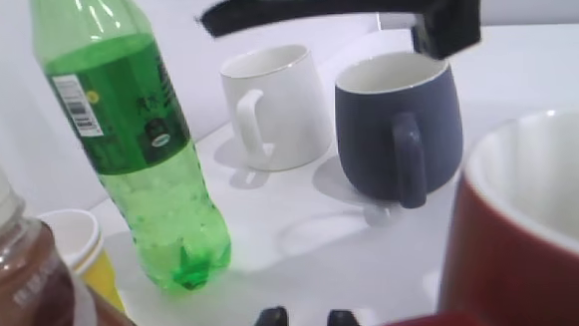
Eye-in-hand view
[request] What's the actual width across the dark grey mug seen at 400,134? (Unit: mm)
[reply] 83 mm.
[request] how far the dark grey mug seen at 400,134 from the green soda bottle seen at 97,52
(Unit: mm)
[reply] 173 mm.
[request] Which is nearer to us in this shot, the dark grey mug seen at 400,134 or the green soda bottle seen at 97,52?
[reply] The green soda bottle.
